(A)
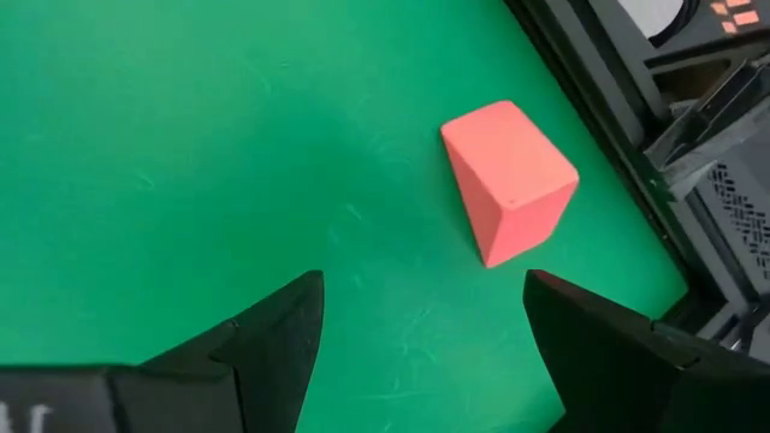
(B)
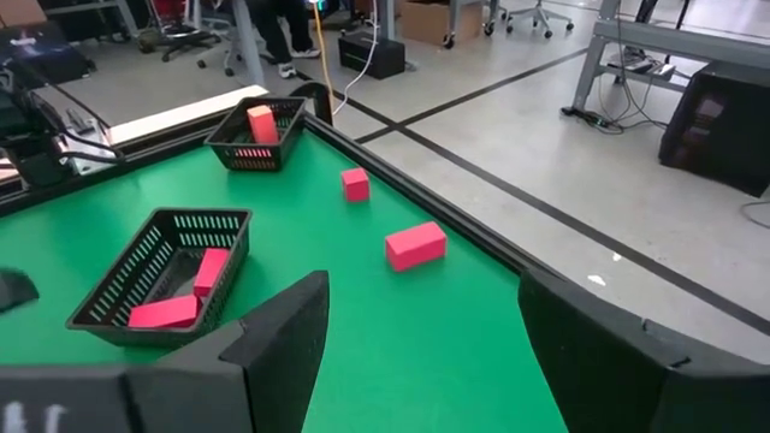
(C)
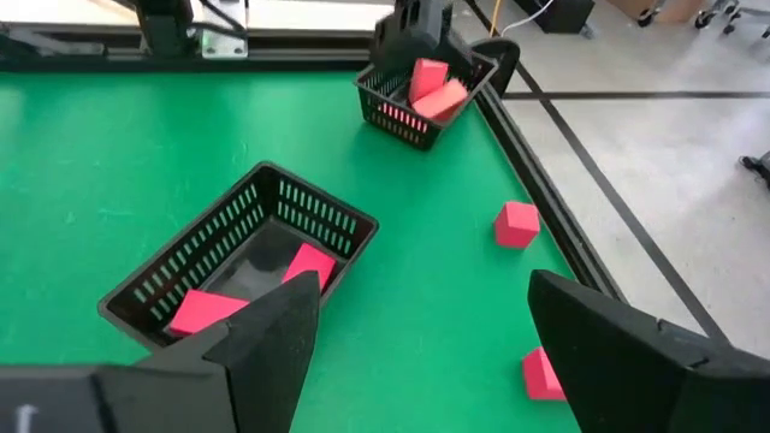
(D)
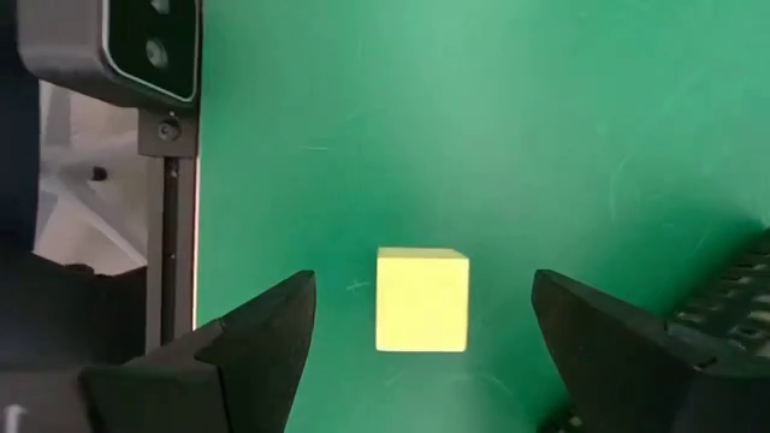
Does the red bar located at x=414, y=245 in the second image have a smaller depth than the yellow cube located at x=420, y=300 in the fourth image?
No.
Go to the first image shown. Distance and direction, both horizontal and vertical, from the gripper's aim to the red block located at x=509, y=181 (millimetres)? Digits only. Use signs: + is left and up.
[-29, 23]
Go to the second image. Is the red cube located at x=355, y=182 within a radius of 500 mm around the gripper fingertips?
Yes.
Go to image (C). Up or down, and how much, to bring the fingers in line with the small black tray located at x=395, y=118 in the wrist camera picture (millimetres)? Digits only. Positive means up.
10
